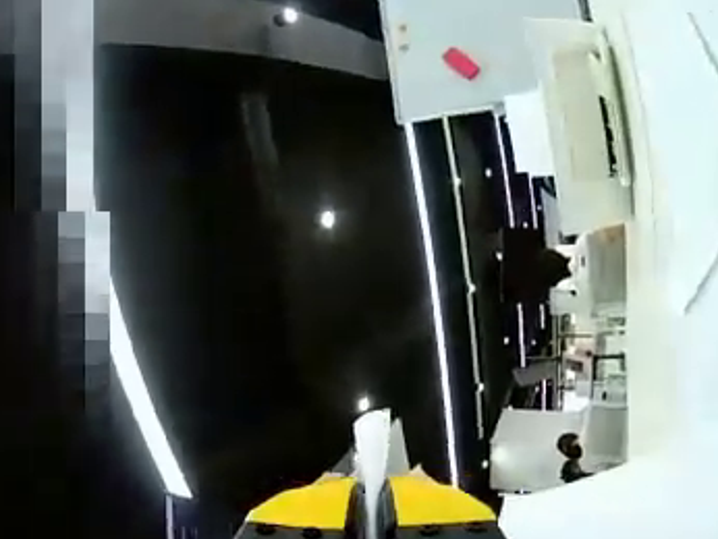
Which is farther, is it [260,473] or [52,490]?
[260,473]

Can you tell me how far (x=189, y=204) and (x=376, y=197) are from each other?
1979mm

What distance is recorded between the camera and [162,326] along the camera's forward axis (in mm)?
2332

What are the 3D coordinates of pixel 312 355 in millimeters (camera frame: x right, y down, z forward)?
(-361, 662, 3304)

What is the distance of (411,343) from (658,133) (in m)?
4.12

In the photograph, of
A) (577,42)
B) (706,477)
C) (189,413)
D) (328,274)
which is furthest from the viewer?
(328,274)

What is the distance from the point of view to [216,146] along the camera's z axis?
2.71m

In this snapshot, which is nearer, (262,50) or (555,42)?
(555,42)

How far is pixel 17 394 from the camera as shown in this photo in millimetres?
1565

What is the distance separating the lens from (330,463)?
3.32m

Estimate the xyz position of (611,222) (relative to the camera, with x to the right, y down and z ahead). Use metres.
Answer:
(0.483, -0.093, 0.735)

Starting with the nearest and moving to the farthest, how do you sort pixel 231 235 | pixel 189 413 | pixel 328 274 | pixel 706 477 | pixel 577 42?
pixel 706 477, pixel 577 42, pixel 189 413, pixel 231 235, pixel 328 274

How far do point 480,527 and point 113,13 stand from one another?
294.1 centimetres

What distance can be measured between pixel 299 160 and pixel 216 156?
77.8cm

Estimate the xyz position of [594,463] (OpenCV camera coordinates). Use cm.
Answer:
(169.2, 138.8, 258.0)

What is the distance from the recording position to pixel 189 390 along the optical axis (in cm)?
242.4

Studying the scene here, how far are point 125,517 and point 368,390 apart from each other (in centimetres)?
236.6

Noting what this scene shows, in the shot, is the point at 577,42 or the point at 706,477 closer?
the point at 706,477

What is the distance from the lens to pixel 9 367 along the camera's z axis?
1.55m

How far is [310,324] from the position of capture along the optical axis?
10.891ft

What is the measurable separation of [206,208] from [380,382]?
2235mm

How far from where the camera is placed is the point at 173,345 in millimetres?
2378

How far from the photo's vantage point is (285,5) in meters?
3.18
